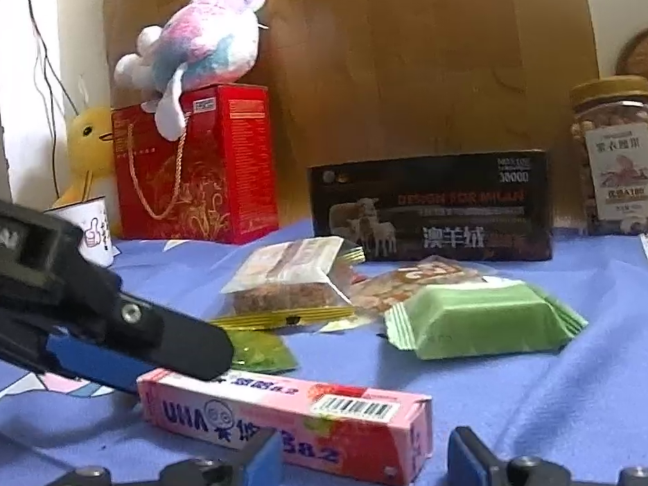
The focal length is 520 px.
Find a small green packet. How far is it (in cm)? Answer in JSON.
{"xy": [489, 317], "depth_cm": 22.7}
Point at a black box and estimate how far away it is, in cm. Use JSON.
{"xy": [474, 204], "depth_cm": 38.9}
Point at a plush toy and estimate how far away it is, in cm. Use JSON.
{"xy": [208, 44], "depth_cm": 52.7}
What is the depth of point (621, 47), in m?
0.477
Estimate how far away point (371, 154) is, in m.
0.638
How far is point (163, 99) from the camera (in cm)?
54.9
